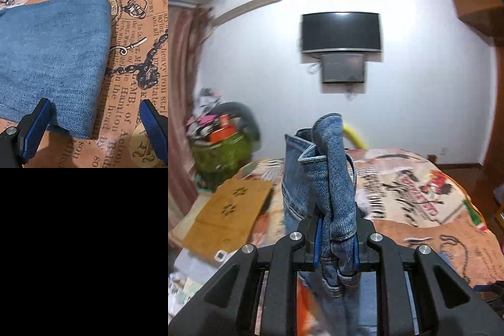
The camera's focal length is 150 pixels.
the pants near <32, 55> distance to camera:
15.0 centimeters
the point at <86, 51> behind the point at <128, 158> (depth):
3.4 centimeters
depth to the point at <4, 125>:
12.9 centimeters
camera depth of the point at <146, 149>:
10.0 centimeters
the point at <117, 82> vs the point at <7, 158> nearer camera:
The point at <7, 158>
